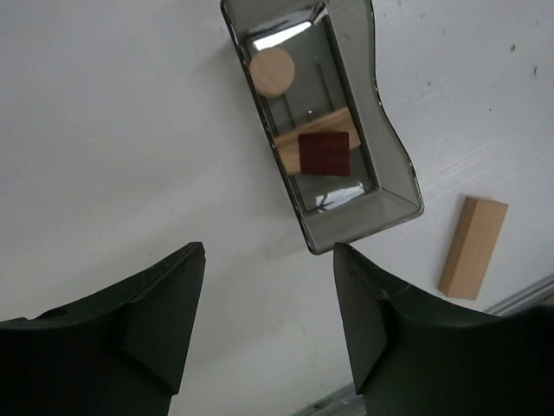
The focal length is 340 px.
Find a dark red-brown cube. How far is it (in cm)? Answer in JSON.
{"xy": [324, 151], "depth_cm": 24.0}
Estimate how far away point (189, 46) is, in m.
0.240
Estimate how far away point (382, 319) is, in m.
0.081
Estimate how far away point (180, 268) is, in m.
0.119
